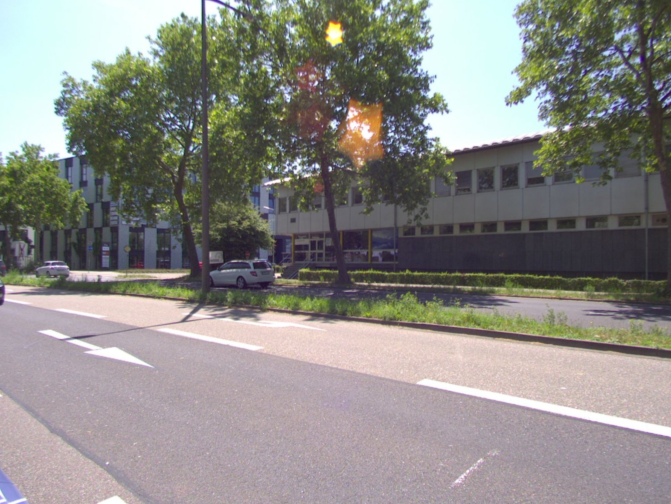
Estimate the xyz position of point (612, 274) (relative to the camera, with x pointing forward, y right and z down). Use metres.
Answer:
(23.83, 15.11, 1.21)

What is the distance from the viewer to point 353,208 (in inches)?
1371

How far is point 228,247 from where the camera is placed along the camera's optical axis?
149 ft

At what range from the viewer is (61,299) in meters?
16.8

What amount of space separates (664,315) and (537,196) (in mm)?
15988

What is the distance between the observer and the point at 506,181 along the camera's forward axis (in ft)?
99.9

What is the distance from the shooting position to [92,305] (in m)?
14.6

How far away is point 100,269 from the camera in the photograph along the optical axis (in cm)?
5640

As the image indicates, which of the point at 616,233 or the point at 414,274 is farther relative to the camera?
the point at 414,274

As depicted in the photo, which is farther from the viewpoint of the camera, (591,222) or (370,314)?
(591,222)

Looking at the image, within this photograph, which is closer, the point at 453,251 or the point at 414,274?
the point at 453,251

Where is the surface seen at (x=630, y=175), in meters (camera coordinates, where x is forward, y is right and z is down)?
(22.95, 15.50, -3.91)

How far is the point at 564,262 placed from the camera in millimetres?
25270

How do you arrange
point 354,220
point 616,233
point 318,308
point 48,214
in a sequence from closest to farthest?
point 318,308 → point 616,233 → point 354,220 → point 48,214

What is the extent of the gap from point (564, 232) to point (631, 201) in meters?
3.52

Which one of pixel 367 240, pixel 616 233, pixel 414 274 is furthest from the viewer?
pixel 367 240

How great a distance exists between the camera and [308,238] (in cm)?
3931

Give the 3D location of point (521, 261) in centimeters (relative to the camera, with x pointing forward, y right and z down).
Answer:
(2675, 1149, 55)

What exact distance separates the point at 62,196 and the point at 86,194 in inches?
640

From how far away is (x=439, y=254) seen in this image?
99.7ft

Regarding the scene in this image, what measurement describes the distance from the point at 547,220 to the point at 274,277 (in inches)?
663

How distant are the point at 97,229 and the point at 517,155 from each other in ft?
201

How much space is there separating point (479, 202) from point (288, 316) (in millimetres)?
20372
